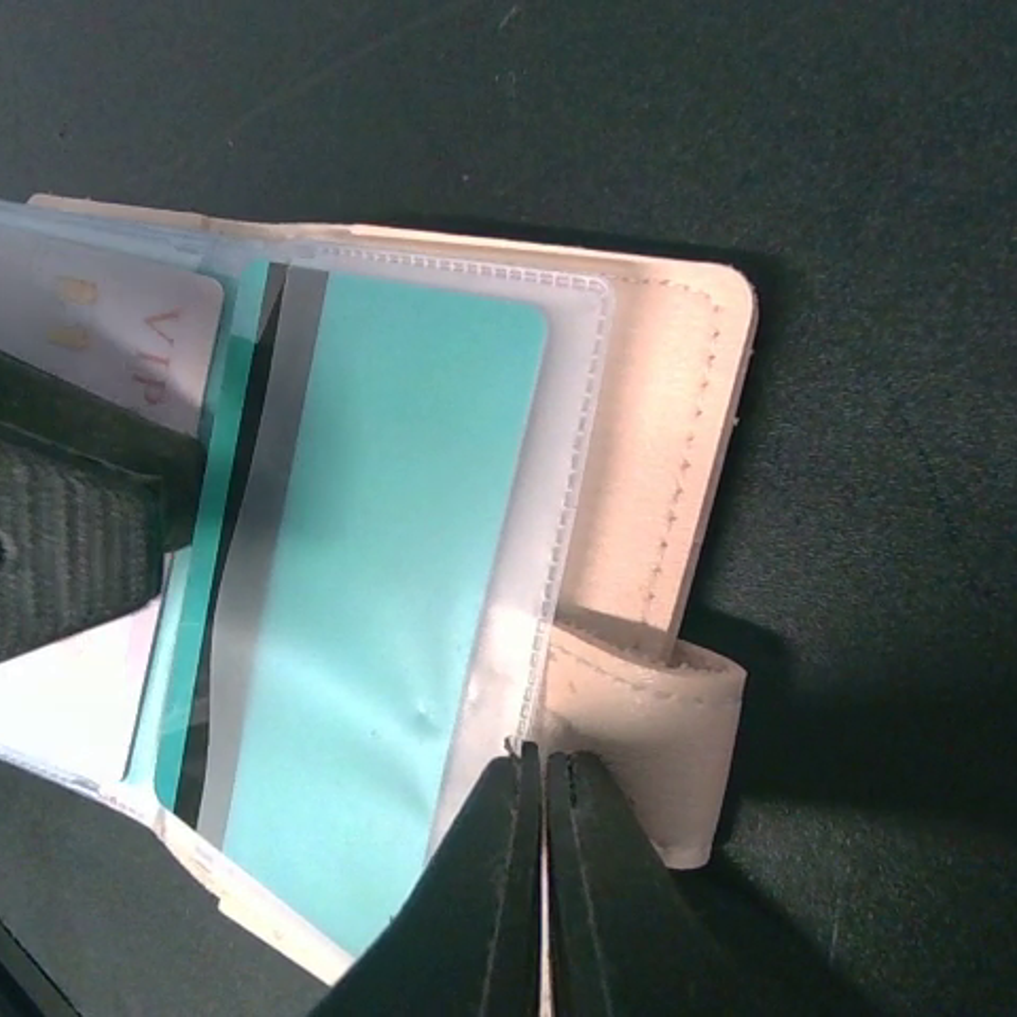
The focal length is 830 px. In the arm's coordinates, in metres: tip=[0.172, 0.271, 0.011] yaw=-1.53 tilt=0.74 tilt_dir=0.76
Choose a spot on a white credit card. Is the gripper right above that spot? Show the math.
White credit card: at (117, 323)
Where the gripper would land: (545, 799)
Error right in the image ~ -0.081 m
Error up in the image ~ 0.068 m
Image right, in the arm's axes = (cos(yaw), sin(yaw)) = (cos(-1.53), sin(-1.53)) = (0.041, -0.999)
Image up, in the arm's axes = (-sin(yaw), cos(yaw)) = (0.999, 0.041)
Move = error right * image right + error up * image up = -0.081 * (0.041, -0.999) + 0.068 * (0.999, 0.041) = (0.065, 0.084) m
Target = tip + move = (0.172, 0.271) + (0.065, 0.084) = (0.237, 0.355) m
Length of the move = sqrt(0.065**2 + 0.084**2) = 0.106 m
Lined up (within 0.02 m)? 0.106 >= 0.02, so no
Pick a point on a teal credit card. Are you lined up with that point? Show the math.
Teal credit card: at (340, 573)
Where the gripper would land: (545, 799)
Error right in the image ~ -0.031 m
Error up in the image ~ 0.026 m
Image right, in the arm's axes = (cos(yaw), sin(yaw)) = (cos(-1.53), sin(-1.53)) = (0.041, -0.999)
Image up, in the arm's axes = (-sin(yaw), cos(yaw)) = (0.999, 0.041)
Move = error right * image right + error up * image up = -0.031 * (0.041, -0.999) + 0.026 * (0.999, 0.041) = (0.025, 0.032) m
Target = tip + move = (0.172, 0.271) + (0.025, 0.032) = (0.197, 0.303) m
Length of the move = sqrt(0.025**2 + 0.032**2) = 0.041 m
Lined up (within 0.02 m)? 0.041 >= 0.02, so no
